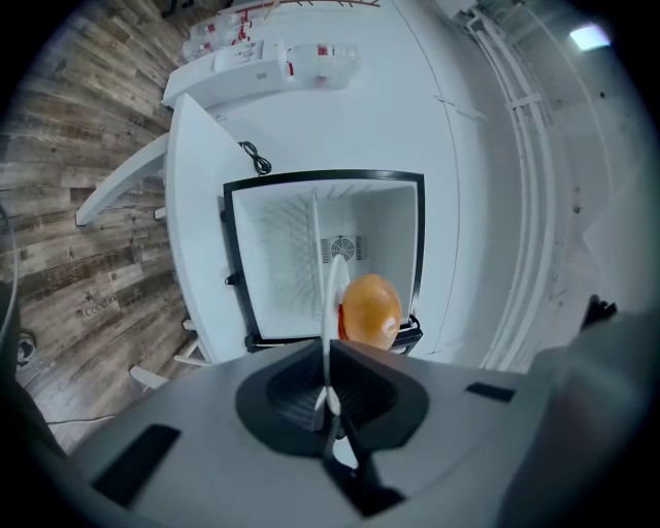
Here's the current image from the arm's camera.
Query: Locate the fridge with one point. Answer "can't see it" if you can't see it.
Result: <277, 258>
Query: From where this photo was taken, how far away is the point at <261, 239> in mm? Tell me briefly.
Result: 441 mm, roughly.
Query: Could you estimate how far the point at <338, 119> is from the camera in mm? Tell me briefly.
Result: 717 mm.
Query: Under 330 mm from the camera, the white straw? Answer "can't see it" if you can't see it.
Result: can't see it
